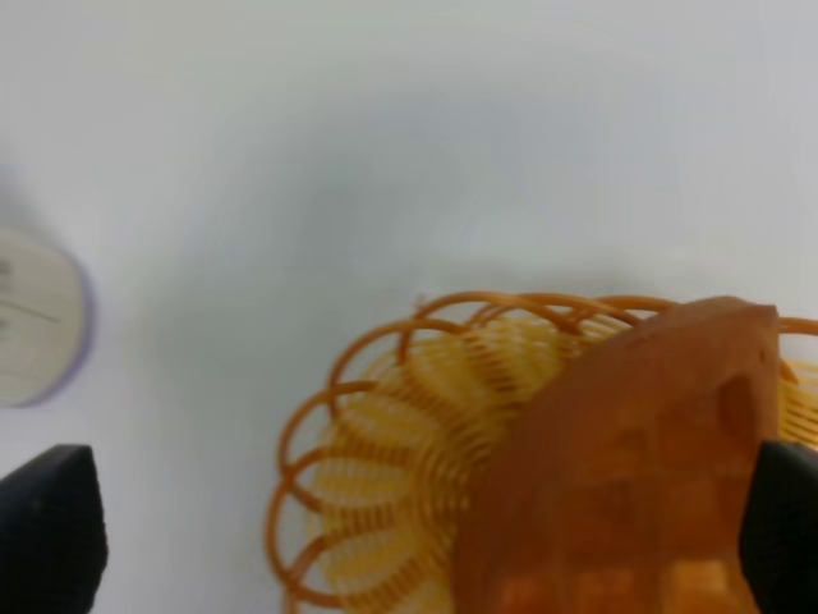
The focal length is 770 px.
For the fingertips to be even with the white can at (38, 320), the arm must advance 16 cm.
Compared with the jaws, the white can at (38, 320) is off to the left.
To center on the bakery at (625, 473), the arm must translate right.
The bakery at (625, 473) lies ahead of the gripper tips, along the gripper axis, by 5 cm.
